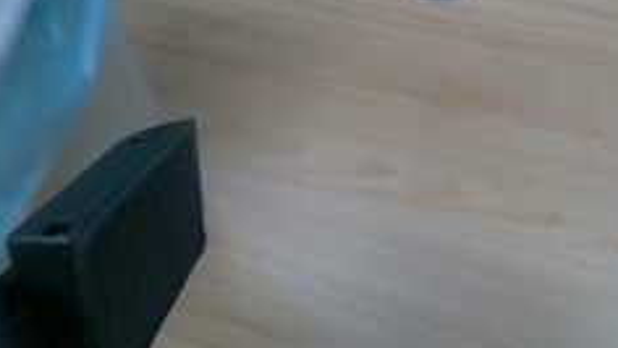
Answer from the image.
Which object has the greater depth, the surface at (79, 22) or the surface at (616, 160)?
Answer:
The surface at (616, 160).
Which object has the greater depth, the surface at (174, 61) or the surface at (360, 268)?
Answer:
The surface at (174, 61).
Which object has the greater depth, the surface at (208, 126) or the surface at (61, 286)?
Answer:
The surface at (208, 126).
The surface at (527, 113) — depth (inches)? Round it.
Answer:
Approx. 12in.
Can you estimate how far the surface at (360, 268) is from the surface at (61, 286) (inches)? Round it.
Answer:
Approx. 8in.
